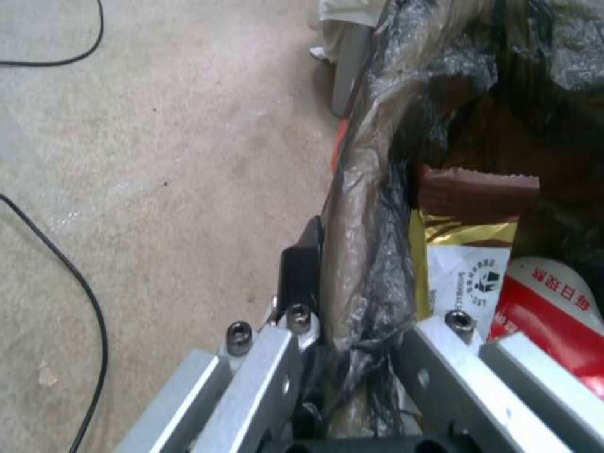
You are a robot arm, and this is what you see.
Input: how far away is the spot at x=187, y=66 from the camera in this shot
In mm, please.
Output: 763 millimeters
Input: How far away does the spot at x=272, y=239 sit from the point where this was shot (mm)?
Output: 533 millimeters
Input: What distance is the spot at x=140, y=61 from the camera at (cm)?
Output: 74.3 centimeters
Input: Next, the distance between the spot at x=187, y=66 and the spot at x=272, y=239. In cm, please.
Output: 45.8 centimeters
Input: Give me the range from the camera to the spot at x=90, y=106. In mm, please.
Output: 636 millimeters
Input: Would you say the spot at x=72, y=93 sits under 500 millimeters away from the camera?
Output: No
